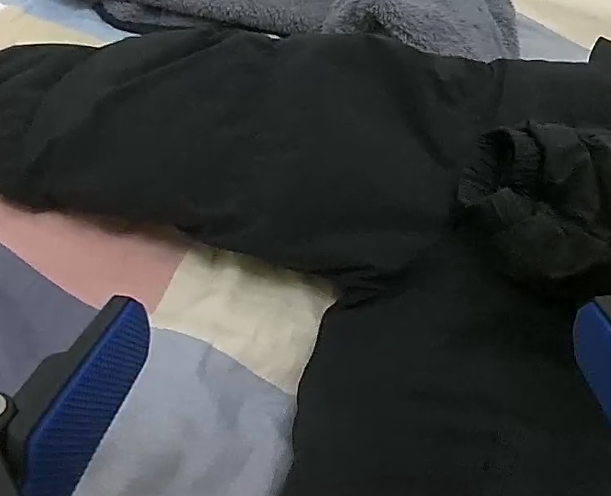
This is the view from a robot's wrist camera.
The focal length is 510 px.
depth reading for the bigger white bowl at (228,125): not in this picture
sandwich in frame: 0
